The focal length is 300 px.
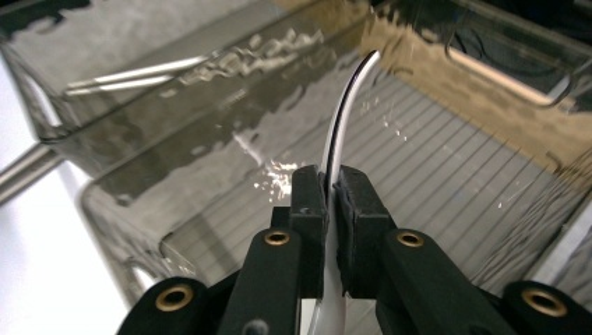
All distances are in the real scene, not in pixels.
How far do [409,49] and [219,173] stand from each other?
186mm

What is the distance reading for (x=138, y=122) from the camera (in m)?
0.18

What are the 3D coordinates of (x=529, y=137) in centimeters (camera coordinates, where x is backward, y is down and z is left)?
(-21.5, -2.1, -16.7)

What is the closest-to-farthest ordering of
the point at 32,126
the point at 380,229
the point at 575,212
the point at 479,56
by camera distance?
the point at 380,229, the point at 575,212, the point at 32,126, the point at 479,56

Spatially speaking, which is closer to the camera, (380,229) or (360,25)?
(380,229)

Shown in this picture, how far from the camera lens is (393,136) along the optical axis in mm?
235

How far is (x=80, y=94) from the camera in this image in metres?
0.28

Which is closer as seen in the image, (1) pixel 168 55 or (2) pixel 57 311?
(2) pixel 57 311

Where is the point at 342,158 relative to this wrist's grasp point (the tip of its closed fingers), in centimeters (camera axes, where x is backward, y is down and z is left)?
(-11.5, -1.3, -2.6)

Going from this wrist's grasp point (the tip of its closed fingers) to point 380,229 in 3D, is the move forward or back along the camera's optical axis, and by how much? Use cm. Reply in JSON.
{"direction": "back", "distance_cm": 3.7}

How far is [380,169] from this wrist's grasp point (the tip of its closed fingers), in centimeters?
11.8

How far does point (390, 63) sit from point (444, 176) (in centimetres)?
11.7

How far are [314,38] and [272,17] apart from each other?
0.11m

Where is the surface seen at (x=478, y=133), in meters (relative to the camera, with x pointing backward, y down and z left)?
(-0.226, -0.026, -0.137)

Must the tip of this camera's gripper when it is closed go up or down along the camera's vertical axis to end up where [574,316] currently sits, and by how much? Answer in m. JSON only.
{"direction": "down", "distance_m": 0.018}

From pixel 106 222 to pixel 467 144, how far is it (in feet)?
0.76

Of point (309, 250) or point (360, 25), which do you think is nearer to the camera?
point (309, 250)

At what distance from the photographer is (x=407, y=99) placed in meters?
0.26

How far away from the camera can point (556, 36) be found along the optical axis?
17.7 centimetres

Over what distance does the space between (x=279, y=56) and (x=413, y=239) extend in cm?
18.2

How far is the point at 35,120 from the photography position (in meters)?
0.17

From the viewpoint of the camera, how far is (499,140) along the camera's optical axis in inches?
8.67

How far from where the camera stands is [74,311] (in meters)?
0.18

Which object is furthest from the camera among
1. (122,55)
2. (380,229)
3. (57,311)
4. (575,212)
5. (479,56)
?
(122,55)

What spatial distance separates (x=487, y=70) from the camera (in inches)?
8.69

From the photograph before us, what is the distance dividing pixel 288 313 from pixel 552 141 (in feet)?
0.79

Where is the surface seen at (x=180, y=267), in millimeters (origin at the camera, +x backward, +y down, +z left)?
(-193, 64, 73)
